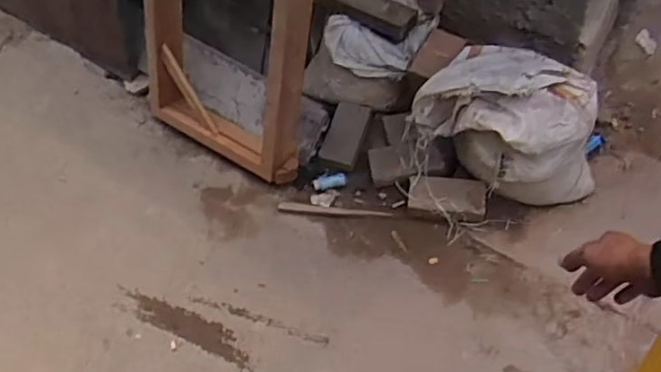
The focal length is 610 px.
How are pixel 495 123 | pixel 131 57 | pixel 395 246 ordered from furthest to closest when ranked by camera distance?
pixel 131 57
pixel 395 246
pixel 495 123

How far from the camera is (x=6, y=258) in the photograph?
1760 millimetres

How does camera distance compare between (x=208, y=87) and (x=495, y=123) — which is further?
(x=208, y=87)

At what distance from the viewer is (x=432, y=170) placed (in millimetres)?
1783

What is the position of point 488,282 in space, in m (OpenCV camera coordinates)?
(0.429, 0.262, 1.649)

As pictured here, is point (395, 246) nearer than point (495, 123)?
No

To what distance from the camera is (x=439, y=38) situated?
177.5cm

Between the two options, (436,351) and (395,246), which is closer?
(436,351)

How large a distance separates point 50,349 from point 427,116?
46.54 inches

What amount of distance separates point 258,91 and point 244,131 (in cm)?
13.9

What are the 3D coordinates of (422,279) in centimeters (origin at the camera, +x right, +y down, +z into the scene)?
(25.5, 25.9, 167.4)

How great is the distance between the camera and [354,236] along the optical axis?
1.748 metres

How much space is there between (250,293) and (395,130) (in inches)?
25.91

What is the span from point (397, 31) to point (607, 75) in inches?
29.80

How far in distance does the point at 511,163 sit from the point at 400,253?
0.392m

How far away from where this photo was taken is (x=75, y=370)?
155.7cm

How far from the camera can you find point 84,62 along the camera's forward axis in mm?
2215

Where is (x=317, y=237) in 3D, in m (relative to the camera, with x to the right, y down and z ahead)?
(-0.039, 0.149, 1.752)

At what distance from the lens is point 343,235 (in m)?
1.752

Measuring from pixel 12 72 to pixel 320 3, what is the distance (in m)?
1.151

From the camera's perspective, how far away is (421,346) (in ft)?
5.146

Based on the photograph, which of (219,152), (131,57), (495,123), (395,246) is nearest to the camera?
(495,123)

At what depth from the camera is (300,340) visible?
5.186ft
